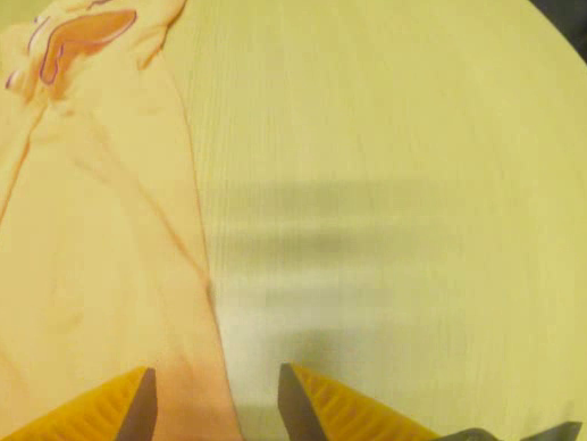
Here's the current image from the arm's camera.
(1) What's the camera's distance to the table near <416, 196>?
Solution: The table near <416, 196> sits about 21.9cm away.
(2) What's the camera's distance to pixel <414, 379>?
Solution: Pixel <414, 379> sits about 17.2cm away.
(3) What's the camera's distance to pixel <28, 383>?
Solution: Pixel <28, 383> sits about 15.1cm away.
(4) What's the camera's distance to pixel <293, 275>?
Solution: Pixel <293, 275> sits about 19.4cm away.
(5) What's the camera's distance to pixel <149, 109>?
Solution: Pixel <149, 109> sits about 24.2cm away.
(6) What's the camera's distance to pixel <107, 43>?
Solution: Pixel <107, 43> sits about 29.6cm away.
